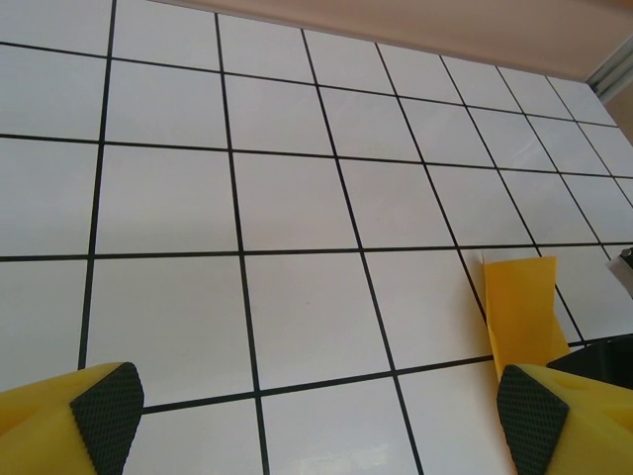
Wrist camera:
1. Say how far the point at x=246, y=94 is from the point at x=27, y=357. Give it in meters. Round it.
0.28 meters
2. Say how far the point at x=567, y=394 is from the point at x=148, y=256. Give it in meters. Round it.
0.25 meters
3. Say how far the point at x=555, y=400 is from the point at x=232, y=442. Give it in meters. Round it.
0.20 meters
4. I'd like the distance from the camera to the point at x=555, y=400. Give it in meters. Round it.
0.07 meters
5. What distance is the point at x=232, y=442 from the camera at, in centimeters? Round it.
23 centimeters
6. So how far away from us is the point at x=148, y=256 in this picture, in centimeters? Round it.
27 centimeters
